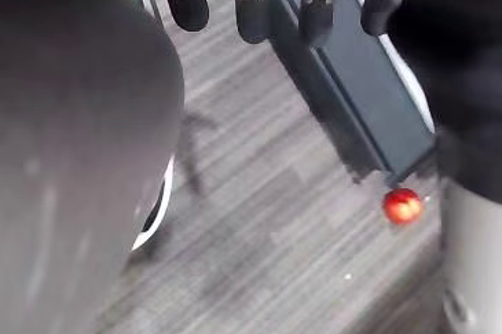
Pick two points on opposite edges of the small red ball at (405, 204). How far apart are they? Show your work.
Physical size ≈ 6.1 cm
Edge pixels: (384, 209), (421, 202)
Size in the image = √((421 − 384)² + (209 − 202)²) = 38 px
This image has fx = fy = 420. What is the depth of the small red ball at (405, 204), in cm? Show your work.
Distance = focal length × physical size ÷ size in the image = 420 × 6.1 ÷ 38 = 67.4 cm
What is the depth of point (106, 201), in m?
0.10
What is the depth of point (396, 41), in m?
0.09
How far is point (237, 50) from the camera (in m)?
0.65
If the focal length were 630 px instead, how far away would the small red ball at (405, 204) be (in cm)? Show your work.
Distance = focal length × physical size ÷ size in the image = 630 × 6.1 ÷ 38 = 101.1 cm
